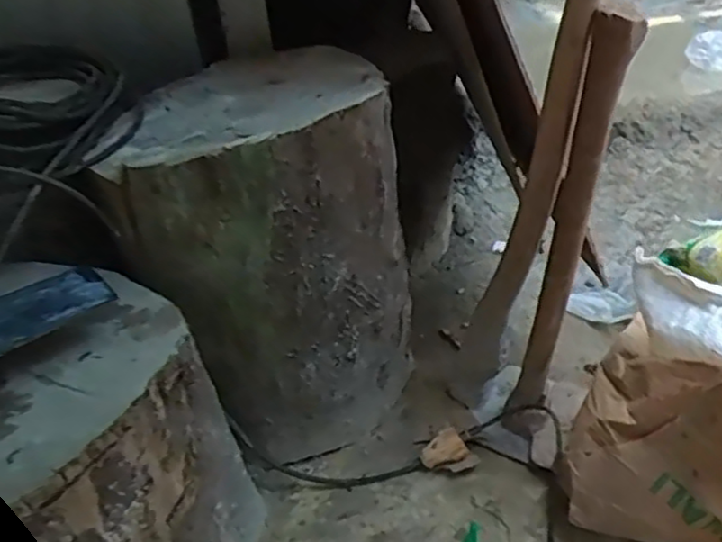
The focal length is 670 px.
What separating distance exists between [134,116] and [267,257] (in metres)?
0.276

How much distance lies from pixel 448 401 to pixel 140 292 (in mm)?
522

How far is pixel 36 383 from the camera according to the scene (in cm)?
63.9

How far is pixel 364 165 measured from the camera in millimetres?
780

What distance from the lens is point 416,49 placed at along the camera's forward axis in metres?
1.345

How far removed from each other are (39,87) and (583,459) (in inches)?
34.22

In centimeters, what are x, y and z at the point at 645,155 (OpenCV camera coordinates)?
(62.6, -25.5, 147.7)

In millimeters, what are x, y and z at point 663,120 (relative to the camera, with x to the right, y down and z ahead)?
(677, -337, 1499)

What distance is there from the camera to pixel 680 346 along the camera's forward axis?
0.753 m

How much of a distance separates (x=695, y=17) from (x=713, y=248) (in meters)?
1.805

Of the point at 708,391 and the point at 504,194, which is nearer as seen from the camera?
the point at 708,391

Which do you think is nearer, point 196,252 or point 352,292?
point 196,252

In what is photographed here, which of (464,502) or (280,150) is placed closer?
(280,150)

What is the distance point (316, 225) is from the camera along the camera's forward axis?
2.576ft

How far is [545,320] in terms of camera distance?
879 mm

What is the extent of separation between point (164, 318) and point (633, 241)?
0.989 meters

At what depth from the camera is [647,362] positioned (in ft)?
2.633

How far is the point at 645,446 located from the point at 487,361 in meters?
0.234

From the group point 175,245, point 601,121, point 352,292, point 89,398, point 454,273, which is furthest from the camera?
point 454,273

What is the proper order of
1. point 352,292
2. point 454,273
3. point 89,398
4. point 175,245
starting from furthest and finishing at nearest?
1. point 454,273
2. point 352,292
3. point 175,245
4. point 89,398

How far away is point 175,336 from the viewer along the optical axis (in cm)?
68.4

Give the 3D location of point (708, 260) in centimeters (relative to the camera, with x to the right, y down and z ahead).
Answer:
(53.2, -1.6, 102.6)

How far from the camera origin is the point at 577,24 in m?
0.636
